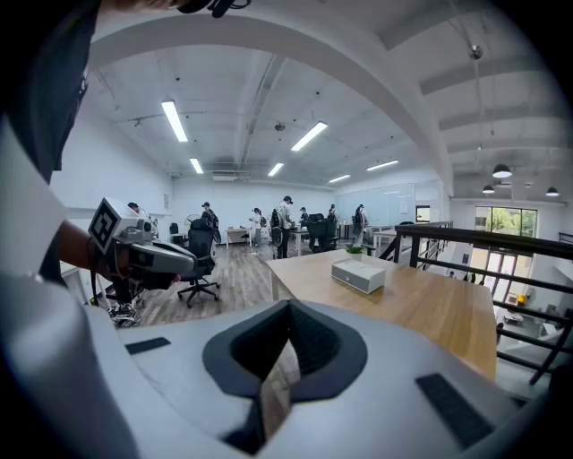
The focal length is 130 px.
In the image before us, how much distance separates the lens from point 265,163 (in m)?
5.184

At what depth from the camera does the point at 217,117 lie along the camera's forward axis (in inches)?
92.74

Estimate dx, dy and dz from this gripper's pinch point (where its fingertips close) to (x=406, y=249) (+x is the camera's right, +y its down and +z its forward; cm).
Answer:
(112.0, 10.4, 91.8)

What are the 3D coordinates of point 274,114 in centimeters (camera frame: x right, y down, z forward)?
(-33.9, -290.4, 268.0)

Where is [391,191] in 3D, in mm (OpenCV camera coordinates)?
(3982, -1598, 4349)

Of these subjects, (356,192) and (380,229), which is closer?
(380,229)

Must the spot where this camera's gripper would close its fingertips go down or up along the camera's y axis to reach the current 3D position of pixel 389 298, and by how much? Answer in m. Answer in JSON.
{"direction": "down", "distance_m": 0.223}

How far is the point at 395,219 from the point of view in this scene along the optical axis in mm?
4227

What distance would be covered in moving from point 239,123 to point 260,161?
2.406m

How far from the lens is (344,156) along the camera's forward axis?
484.7cm

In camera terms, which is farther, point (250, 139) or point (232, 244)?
point (232, 244)

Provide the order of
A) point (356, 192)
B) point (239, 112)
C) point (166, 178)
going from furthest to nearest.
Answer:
point (356, 192) > point (166, 178) > point (239, 112)

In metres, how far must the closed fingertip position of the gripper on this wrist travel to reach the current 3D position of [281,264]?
0.873

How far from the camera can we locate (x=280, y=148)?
417.5cm

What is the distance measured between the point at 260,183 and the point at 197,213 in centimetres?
298.9

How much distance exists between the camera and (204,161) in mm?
4247

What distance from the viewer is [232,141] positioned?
3.418 meters

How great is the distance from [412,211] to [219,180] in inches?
298.15

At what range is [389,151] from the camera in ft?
12.967

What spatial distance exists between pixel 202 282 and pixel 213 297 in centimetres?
38.4

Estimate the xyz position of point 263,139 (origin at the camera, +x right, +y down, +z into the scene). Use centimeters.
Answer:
(-74.8, -284.2, 360.3)

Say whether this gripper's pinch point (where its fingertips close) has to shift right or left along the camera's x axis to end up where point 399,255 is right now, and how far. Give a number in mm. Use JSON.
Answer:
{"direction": "right", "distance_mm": 936}

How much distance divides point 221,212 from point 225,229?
0.767 metres

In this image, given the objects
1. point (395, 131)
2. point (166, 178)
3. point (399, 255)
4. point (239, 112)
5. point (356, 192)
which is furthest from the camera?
point (356, 192)

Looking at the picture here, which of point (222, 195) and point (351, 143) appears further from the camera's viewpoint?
point (222, 195)

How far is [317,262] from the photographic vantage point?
98.9 cm

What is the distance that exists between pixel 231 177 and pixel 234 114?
10.103 feet
